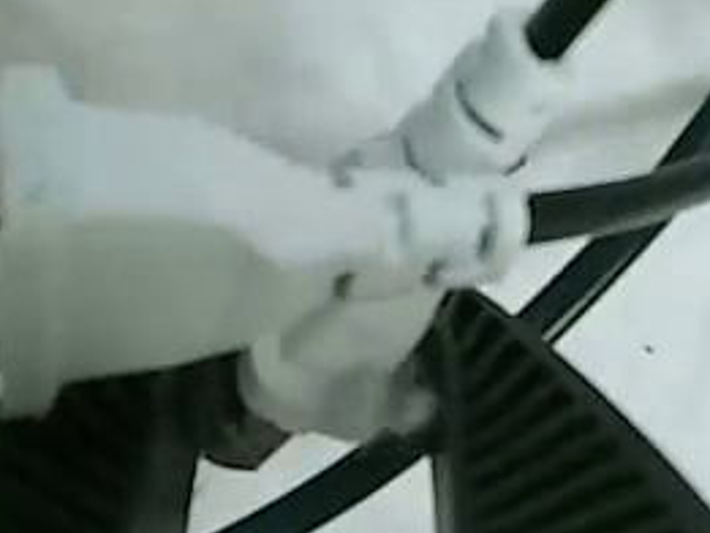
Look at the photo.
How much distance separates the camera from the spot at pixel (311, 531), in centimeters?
18.8
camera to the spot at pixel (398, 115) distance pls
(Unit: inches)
5.5
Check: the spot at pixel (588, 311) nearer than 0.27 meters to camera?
Yes.
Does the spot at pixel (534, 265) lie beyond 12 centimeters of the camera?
Yes.
